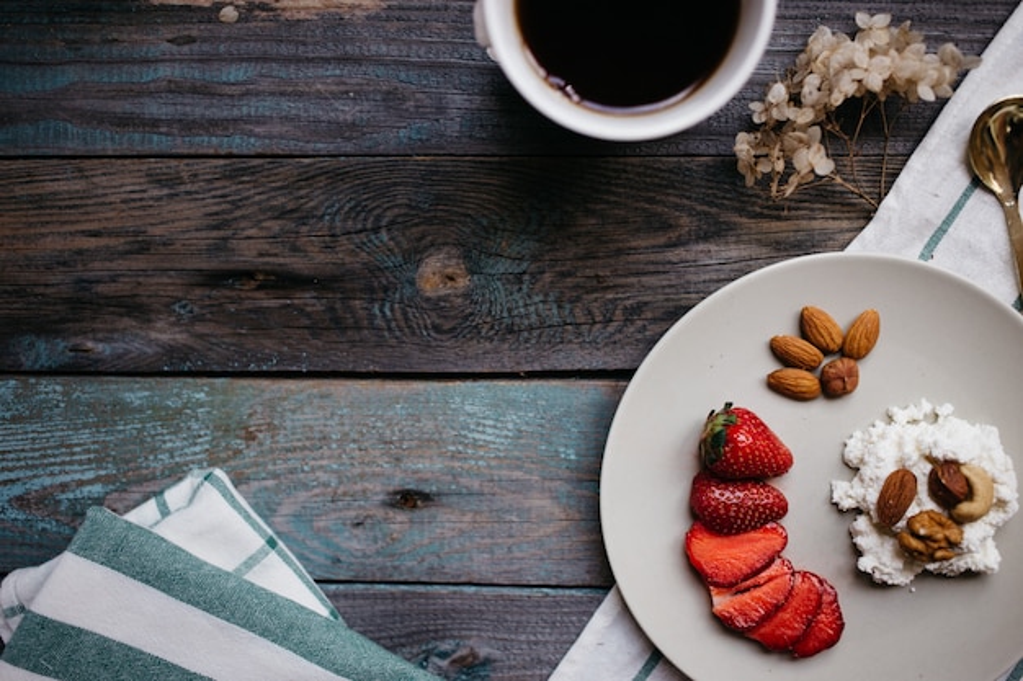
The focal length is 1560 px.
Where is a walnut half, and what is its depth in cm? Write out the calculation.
Location: (930, 536)
Endpoints: (897, 536), (961, 536)
Size in pixels = 961 - 897 = 64 px
True size ≈ 2.9 cm
Distance = focal length * true size / size in pixels = 1560 * 2.9 / 64 = 70.7 cm
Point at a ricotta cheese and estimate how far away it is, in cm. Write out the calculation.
Location: (914, 456)
Endpoints: (894, 583), (947, 404)
Size in pixels = sqrt((947 - 894)^2 + (583 - 404)^2) = 187 px
True size ≈ 8.6 cm
Distance = focal length * true size / size in pixels = 1560 * 8.6 / 187 = 71.7 cm
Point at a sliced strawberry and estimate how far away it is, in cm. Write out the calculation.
Location: (732, 552)
Endpoints: (688, 557), (786, 543)
Size in pixels = sqrt((786 - 688)^2 + (557 - 543)^2) = 99 px
True size ≈ 4.6 cm
Distance = focal length * true size / size in pixels = 1560 * 4.6 / 99 = 72.5 cm
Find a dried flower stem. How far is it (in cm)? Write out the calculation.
Location: (829, 90)
Endpoints: (744, 175), (950, 44)
Size in pixels = sqrt((950 - 744)^2 + (175 - 44)^2) = 244 px
True size ≈ 11.2 cm
Distance = focal length * true size / size in pixels = 1560 * 11.2 / 244 = 71.6 cm
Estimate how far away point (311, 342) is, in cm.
76.2
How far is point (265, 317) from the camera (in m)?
0.763
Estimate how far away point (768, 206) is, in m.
0.745
